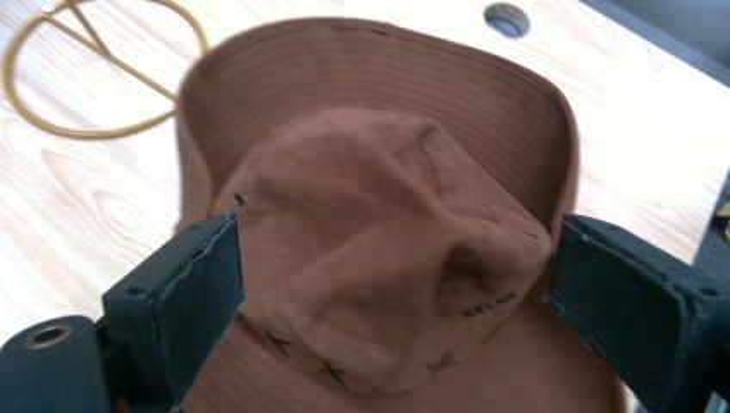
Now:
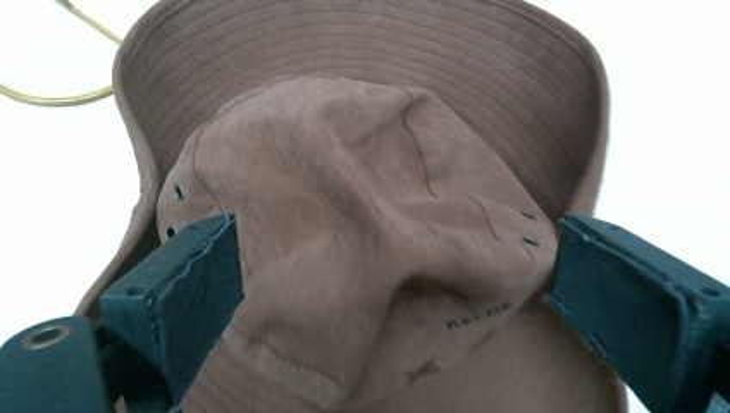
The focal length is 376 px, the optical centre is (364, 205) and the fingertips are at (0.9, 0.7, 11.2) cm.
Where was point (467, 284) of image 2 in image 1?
[494, 258]
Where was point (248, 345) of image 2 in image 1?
[311, 322]
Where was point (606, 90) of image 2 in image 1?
[574, 122]
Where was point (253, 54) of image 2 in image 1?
[282, 94]
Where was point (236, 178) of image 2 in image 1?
[298, 182]
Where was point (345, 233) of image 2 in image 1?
[397, 220]
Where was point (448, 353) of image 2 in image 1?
[464, 343]
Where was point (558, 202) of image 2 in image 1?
[542, 214]
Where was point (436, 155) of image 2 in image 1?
[446, 172]
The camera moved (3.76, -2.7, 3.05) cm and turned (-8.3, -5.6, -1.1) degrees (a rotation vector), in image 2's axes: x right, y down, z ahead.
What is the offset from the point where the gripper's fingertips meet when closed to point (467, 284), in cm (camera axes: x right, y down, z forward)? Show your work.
In image 1: (494, 258)
Lens distortion: small
Without the rotation = (494, 258) rotated by (8.3, 5.6, 1.1) degrees = (535, 207)
Parallax in y = 207 - 284 = -77 px
Pixels from centre = 207 - 205 = 2 px
Depth = (focal length × move down - pixels from centre × move ahead) / parallax = (376 × (-2.7) - 2 × 3.05) / (-77) = (-1015.2 - 6.1) / (-77) = -1021.3 / (-77) = 13.3 cm
Right of the camera = (x - centre x) × depth / focal length = (467 - 364) × 13.3 / 376 = 3.6 cm
Down from the camera = (y - centre y) × depth / focal length = (284 - 205) × 13.3 / 376 = 2.8 cm
From the fingertips = (right, down, depth) - fingertips = (3.6, 2.8, 13.3) - (0.9, 0.7, 11.2) = (2.7, 2.1, 2.1) cm
Is that point where the fingertips would close? no
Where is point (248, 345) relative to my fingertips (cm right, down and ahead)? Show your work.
In image 1: (311, 322)
Lens distortion: small
Without the rotation = (311, 322) rotated by (8.3, 5.6, 1.1) degrees = (348, 263)
Parallax in x = 348 - 248 = 100 px
Pixels from centre = 348 - 364 = -16 px
Depth = (focal length × move right - pixels from centre × move ahead) / parallax = (376 × 3.76 - (-16) × 3.05) / 100 = (1413.76 - (-48.8)) / 100 = 1462.56 / 100 = 14.6 cm
Right of the camera = (x - centre x) × depth / focal length = (248 - 364) × 14.6 / 376 = -4.5 cm
Down from the camera = (y - centre y) × depth / focal length = (345 - 205) × 14.6 / 376 = 5.4 cm
From the fingertips = (right, down, depth) - fingertips = (-4.5, 5.4, 14.6) - (0.9, 0.7, 11.2) = (-5.4, 4.7, 3.4) cm
Is that point where the fingertips would close? no
